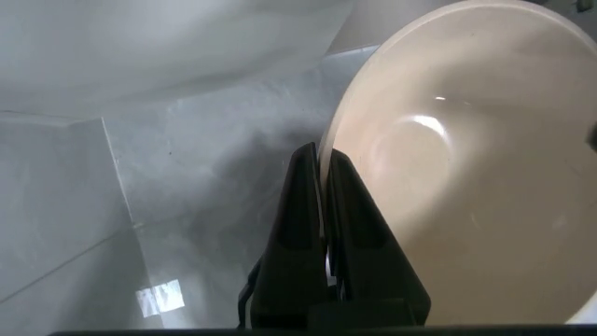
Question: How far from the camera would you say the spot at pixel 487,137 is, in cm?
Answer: 16.5

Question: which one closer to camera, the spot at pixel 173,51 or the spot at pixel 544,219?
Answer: spot at pixel 544,219

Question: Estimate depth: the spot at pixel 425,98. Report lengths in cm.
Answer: 16.1

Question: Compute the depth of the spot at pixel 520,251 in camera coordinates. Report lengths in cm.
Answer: 15.0

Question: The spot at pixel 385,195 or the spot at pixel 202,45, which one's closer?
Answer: spot at pixel 385,195

